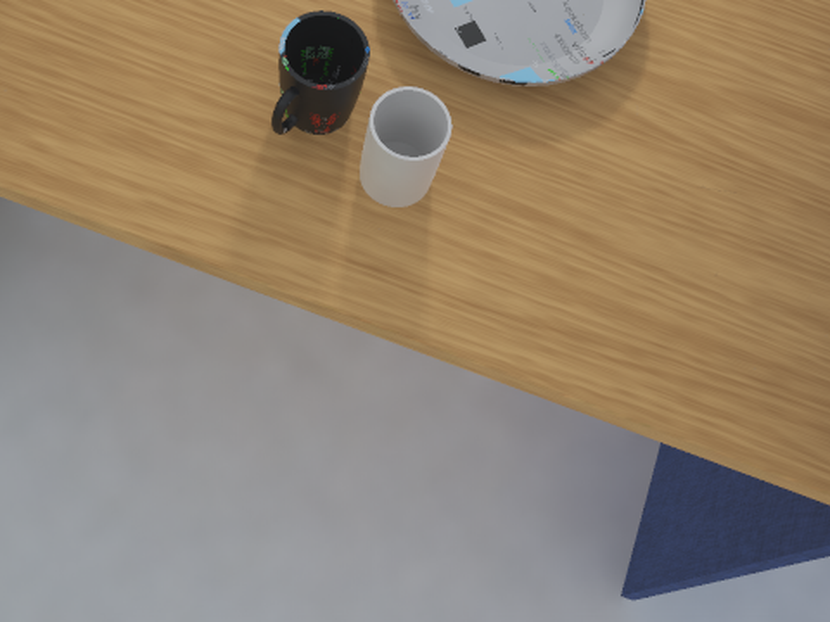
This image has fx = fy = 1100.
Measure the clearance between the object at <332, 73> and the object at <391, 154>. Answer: around 2.7 cm
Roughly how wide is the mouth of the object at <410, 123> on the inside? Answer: around 6.5 cm
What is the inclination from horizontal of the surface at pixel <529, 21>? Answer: around 0°
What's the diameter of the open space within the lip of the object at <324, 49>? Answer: around 7.0 cm
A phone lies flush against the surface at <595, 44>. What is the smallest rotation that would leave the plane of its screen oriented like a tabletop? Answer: around 21°
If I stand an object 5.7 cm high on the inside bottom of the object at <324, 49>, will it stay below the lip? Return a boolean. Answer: true
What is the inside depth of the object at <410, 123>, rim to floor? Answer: around 9.4 cm
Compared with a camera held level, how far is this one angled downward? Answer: around 69°
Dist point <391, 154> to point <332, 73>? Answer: around 16.2 cm
